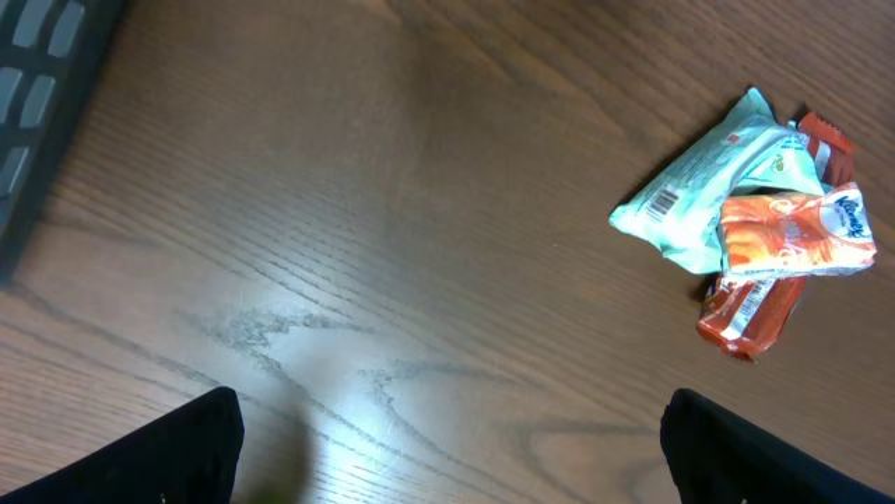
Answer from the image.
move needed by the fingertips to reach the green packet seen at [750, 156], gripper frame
Right: 0.175 m; up: 0.007 m; forward: 0.191 m.

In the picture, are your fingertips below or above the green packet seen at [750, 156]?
Below.

